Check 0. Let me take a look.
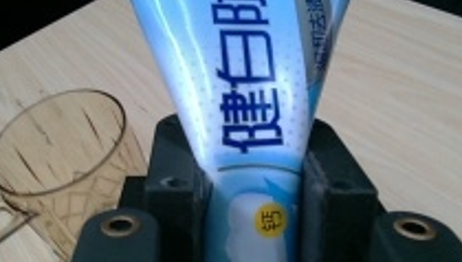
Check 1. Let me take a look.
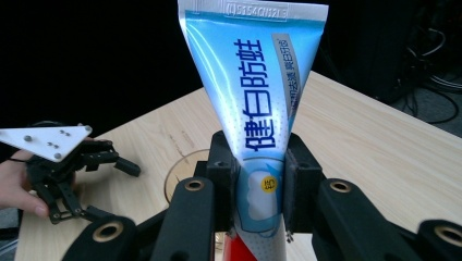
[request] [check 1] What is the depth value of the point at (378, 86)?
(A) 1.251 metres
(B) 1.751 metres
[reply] A
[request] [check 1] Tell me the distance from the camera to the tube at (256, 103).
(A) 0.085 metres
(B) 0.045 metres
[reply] A
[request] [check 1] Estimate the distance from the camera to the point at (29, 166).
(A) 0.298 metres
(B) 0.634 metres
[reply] A
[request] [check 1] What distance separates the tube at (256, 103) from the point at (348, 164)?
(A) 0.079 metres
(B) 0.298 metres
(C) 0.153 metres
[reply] B
